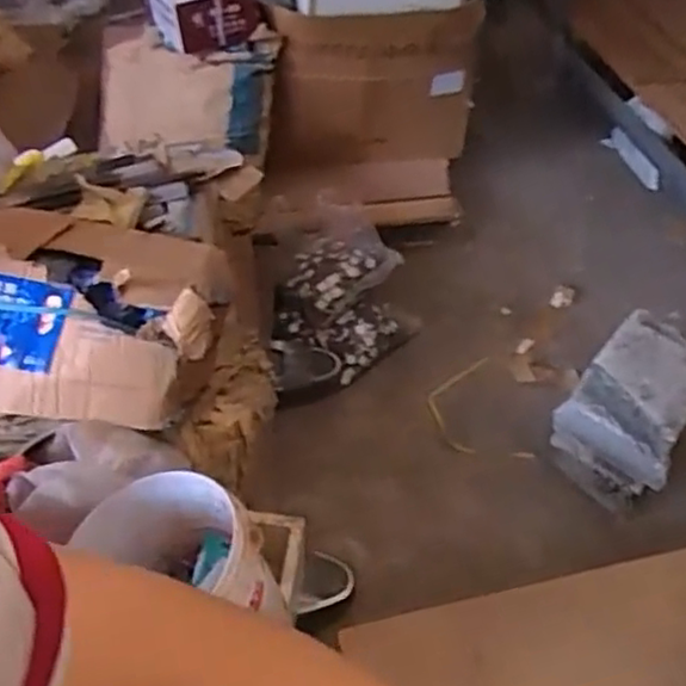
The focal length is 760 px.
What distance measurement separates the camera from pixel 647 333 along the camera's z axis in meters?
1.519

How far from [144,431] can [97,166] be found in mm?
706

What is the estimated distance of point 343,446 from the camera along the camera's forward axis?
171.6cm

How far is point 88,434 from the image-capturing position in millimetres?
1176

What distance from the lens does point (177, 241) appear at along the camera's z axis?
1.413m

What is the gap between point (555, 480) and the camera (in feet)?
5.467

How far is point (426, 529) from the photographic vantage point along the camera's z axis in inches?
65.11

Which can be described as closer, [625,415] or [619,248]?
[625,415]

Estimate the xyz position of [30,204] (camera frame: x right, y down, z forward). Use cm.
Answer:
(-62.3, -27.6, 150.9)

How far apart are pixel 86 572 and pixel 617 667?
1.270 metres

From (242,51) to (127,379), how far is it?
0.991 metres

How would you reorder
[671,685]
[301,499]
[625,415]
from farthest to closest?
[301,499] → [625,415] → [671,685]

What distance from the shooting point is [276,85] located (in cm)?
186.7

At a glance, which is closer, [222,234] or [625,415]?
[625,415]

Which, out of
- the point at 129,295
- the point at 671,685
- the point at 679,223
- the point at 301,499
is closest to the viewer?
the point at 129,295

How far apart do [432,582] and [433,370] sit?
49.1 centimetres

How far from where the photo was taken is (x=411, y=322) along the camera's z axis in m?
1.965

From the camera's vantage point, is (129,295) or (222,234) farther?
(222,234)

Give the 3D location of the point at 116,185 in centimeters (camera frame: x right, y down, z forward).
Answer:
(-46.8, -32.5, 156.2)

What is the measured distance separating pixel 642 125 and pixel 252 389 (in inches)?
63.58

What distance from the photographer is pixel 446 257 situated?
2044 millimetres

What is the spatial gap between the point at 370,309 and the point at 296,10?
715 mm

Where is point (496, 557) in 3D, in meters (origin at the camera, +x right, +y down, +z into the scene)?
(0.320, 0.445, 1.606)
